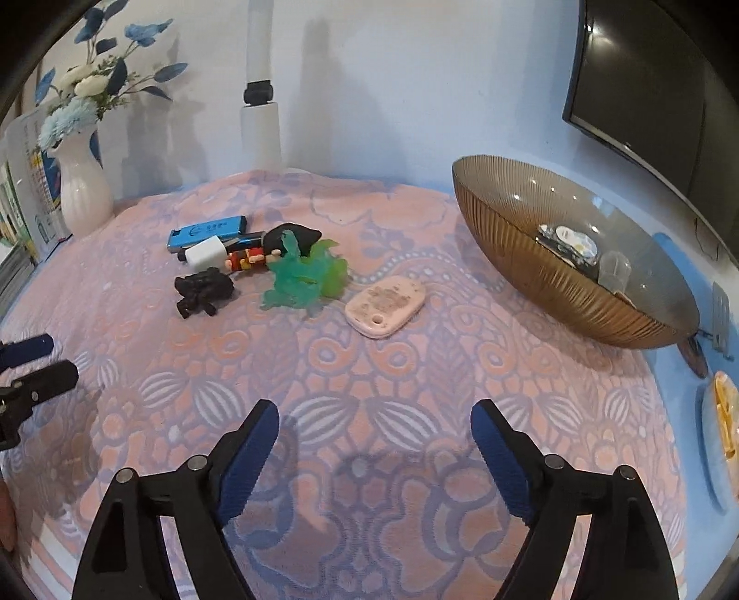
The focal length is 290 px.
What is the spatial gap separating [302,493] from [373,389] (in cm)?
6.4

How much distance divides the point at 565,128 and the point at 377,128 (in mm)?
282

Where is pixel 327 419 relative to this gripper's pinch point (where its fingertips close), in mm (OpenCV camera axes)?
(-23, 9, 2)

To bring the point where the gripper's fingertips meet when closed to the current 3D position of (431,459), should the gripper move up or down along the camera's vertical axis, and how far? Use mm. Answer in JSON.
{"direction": "down", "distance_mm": 26}

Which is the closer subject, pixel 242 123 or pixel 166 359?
pixel 166 359

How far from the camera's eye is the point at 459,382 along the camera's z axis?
14.9cm

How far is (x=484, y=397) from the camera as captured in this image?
0.14 meters

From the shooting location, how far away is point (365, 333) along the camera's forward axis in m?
0.16

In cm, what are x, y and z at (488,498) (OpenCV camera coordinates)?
(5.4, 8.0, 10.7)

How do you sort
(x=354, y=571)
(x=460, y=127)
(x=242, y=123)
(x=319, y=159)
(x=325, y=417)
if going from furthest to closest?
(x=319, y=159) → (x=460, y=127) → (x=242, y=123) → (x=325, y=417) → (x=354, y=571)

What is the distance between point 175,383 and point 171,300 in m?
0.08

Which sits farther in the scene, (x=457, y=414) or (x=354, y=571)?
(x=457, y=414)

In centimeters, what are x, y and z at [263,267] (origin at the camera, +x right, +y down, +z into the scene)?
(-8.3, -4.5, 20.3)

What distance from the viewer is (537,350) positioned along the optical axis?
16.6 centimetres

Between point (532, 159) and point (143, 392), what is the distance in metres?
0.51

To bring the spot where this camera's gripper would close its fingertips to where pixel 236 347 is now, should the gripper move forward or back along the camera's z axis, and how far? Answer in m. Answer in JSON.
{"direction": "forward", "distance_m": 0.025}

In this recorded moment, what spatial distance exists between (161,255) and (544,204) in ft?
1.32

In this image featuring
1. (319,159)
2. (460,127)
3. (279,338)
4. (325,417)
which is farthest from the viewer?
(319,159)

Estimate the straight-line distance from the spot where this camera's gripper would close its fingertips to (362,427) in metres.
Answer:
0.01

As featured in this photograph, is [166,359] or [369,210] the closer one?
[166,359]

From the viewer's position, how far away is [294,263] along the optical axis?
0.17 metres

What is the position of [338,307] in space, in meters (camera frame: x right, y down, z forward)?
(-0.022, -0.012, 0.181)

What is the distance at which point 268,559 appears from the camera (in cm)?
8.3

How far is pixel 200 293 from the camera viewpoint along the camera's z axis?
160 mm

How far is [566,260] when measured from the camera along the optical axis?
0.772 feet

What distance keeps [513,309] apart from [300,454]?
0.17m

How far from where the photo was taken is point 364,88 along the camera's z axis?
0.27 metres
